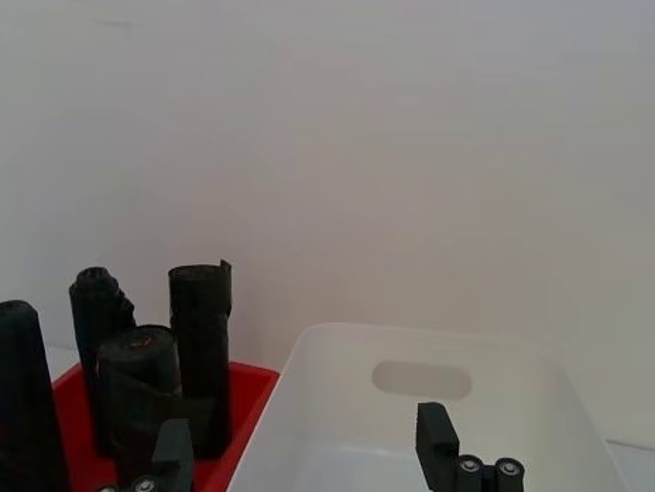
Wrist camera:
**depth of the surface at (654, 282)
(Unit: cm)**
~46.0cm.

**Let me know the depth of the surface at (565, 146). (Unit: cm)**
~44.4cm.

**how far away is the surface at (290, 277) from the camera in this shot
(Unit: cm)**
~53.5cm.

